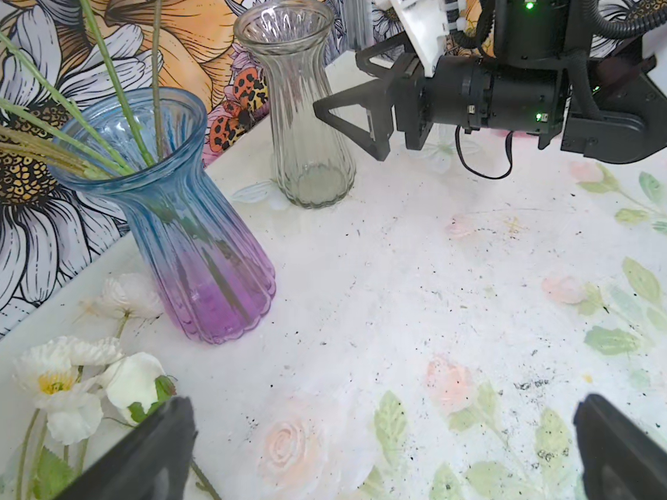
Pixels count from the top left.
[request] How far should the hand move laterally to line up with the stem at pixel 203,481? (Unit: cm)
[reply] 14.6 centimeters left
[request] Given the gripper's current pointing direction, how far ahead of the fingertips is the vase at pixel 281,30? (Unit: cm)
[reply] around 36.4 centimeters
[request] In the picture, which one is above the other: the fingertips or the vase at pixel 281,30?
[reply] the vase at pixel 281,30
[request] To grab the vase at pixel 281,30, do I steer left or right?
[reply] left
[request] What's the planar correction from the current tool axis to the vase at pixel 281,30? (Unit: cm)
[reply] 10.0 centimeters left and 5.0 centimeters up
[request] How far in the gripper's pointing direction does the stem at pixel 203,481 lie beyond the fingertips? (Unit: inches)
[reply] around 5.1 inches
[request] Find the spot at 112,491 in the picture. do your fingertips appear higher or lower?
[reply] higher
